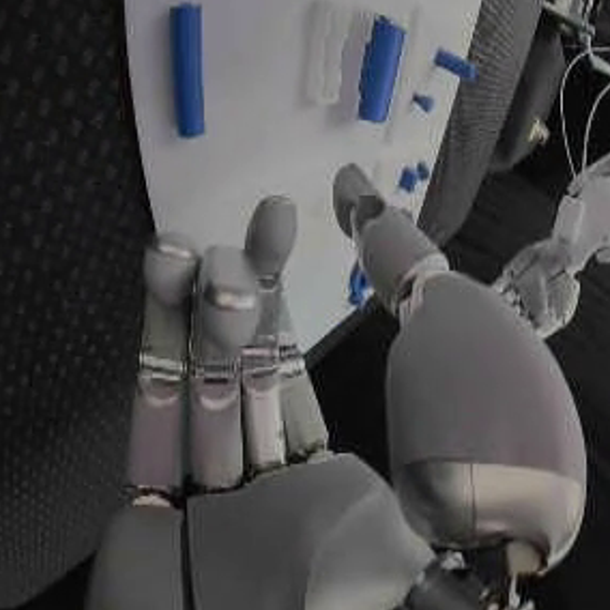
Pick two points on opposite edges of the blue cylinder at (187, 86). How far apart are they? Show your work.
Physical size ≈ 4.9 cm
Edges: (185, 5), (189, 136)
Size in the image = √((189 - 185)² + (136 - 5)²) = 131 px
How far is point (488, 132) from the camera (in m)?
0.54
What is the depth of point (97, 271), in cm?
13.2
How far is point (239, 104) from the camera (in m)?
0.15
